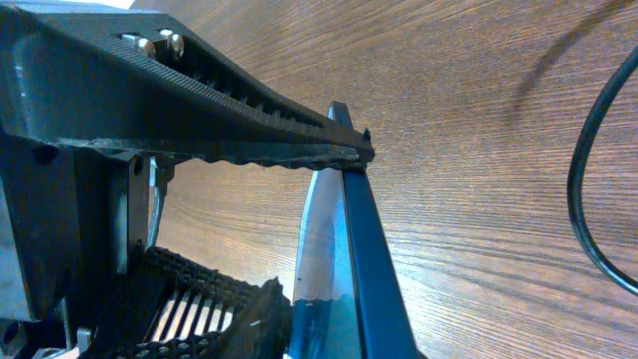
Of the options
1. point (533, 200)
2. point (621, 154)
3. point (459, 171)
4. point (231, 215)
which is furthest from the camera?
point (231, 215)

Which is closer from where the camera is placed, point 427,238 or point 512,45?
point 512,45

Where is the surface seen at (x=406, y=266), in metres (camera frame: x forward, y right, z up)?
(0.225, 0.063, -0.062)

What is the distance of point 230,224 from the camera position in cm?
40.4

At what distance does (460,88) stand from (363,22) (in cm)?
9.5

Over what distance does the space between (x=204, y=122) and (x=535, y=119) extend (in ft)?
0.557

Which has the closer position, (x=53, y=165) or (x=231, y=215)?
(x=53, y=165)

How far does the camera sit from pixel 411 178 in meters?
0.220

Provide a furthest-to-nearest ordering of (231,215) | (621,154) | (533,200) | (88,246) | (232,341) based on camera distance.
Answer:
(231,215) → (533,200) → (621,154) → (88,246) → (232,341)

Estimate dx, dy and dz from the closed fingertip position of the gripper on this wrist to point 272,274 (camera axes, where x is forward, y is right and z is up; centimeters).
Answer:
(24.9, -4.6, -6.8)

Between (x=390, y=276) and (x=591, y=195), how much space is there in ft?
0.476

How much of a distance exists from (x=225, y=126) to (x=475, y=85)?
16.7 centimetres

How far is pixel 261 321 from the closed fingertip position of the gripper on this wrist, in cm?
2.6

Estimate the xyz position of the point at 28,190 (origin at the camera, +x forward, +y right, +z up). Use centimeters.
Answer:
(6.5, -5.9, -0.3)

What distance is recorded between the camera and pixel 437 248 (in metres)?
0.209

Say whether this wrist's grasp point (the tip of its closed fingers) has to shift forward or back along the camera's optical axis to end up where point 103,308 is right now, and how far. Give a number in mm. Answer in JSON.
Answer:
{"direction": "forward", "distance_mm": 20}

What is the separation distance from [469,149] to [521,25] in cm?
6.9

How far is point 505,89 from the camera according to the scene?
0.175 meters

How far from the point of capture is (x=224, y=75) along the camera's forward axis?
0.311 feet

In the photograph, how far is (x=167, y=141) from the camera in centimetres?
6.6

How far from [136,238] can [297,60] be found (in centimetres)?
22.2

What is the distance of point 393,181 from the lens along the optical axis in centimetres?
23.0

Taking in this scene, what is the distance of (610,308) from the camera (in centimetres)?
14.9

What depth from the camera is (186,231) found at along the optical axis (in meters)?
0.506

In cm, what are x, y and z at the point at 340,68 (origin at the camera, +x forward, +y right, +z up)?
(26.1, 2.0, 8.9)

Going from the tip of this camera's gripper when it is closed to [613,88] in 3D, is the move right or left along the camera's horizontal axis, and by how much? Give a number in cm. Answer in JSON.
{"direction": "right", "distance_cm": 10.8}
